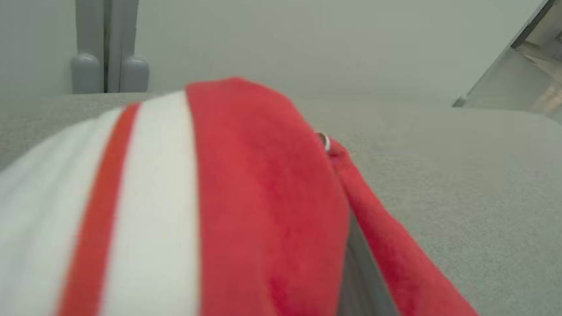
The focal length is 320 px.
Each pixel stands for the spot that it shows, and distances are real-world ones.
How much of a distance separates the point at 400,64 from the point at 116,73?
2.059 ft

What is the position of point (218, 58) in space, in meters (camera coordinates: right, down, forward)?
(-0.116, -0.185, 0.591)

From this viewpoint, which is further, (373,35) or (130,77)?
(373,35)

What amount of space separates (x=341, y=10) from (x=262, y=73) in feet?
0.647

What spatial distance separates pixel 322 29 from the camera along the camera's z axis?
623 millimetres

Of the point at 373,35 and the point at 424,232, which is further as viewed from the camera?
the point at 373,35

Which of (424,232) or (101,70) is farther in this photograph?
(101,70)

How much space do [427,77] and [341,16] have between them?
0.378 m

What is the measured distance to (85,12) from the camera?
1.495 feet

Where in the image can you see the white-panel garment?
[168, 230]

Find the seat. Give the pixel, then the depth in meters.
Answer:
(496, 197), 0.343 meters

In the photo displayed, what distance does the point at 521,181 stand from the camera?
1.274 feet

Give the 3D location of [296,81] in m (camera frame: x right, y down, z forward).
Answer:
(0.035, -0.168, 0.702)

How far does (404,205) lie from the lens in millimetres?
281

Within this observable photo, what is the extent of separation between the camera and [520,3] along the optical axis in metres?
0.760

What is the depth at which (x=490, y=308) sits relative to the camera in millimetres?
233

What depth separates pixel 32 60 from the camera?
476mm

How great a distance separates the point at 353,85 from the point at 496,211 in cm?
50.8

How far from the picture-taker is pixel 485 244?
0.281 meters
